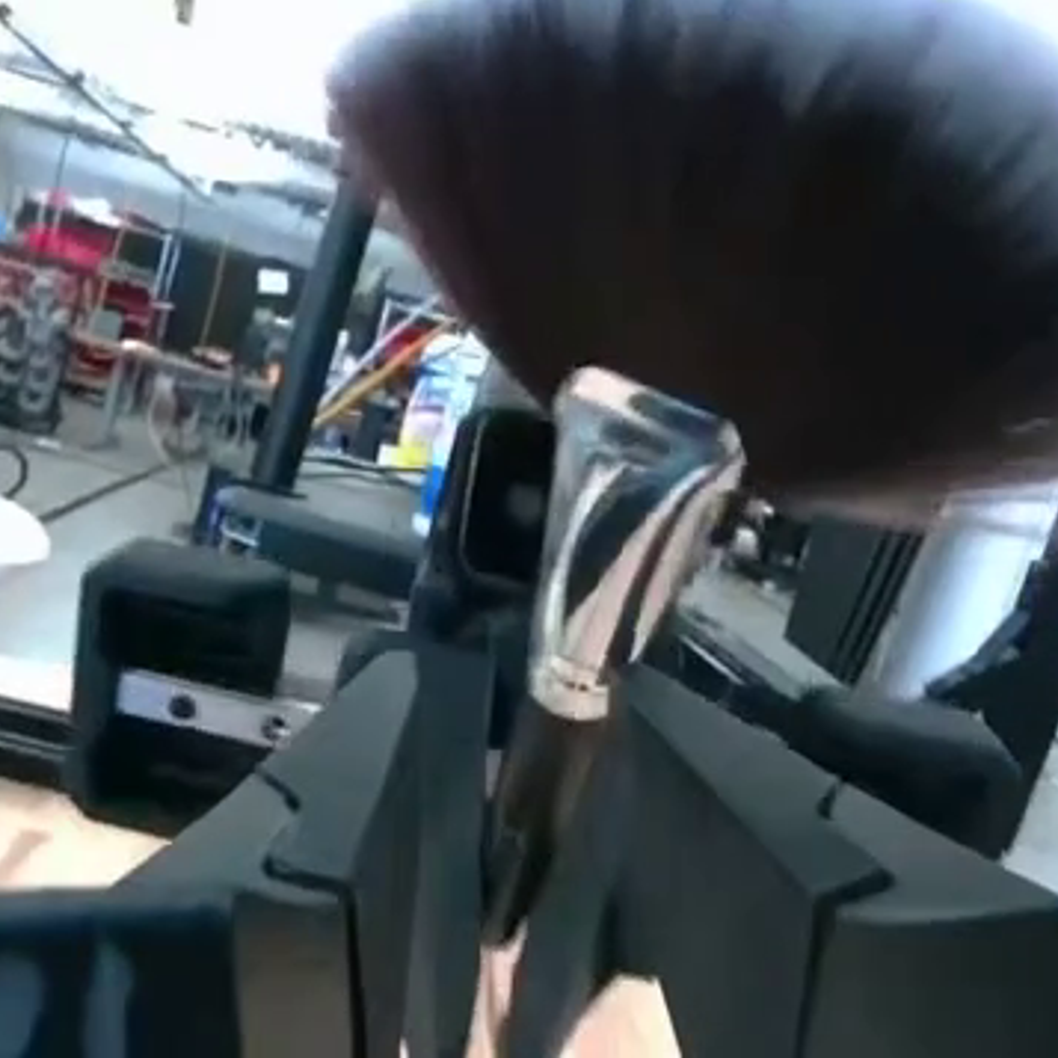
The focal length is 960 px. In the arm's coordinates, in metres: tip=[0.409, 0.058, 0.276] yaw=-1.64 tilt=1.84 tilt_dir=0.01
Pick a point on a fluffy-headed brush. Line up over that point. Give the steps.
Fluffy-headed brush: pixel (804, 203)
Going straight down, the gripper lands at: (530, 700)
Offset right in the image ≈ 0.013 m
Offset up in the image ≈ -0.010 m (as if seen from straight overhead; perspective puts the point's pixel above the landing spot)
Image right, in the arm's axes = (cos(yaw), sin(yaw)) = (cos(-1.64), sin(-1.64)) = (-0.069, -0.998)
Image up, in the arm's axes = (-sin(yaw), cos(yaw)) = (0.998, -0.069)
Move = offset right · image right + offset up · image up = 0.013 · (-0.069, -0.998) + (-0.010) · (0.998, -0.069) = (-0.011, -0.012) m
Target = tip + move = (0.409, 0.058) + (-0.011, -0.012) = (0.398, 0.046) m
Distance to move = √((-0.011)² + (-0.012)²) = 0.016 m
Lined up before the move (within 0.02 m)? 0.016 < 0.02, so yes
